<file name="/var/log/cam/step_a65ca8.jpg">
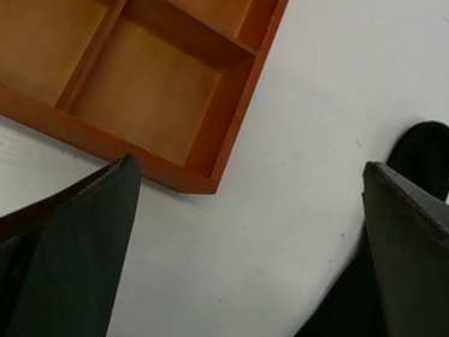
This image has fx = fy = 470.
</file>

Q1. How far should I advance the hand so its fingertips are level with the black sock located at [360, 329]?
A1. 21 mm

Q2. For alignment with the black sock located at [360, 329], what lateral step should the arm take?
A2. Right: 77 mm

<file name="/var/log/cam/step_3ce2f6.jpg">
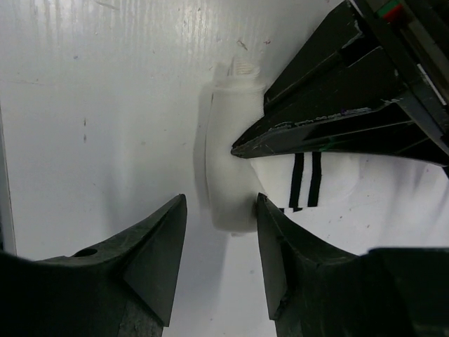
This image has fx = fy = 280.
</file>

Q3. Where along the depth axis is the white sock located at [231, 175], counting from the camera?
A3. 157 mm

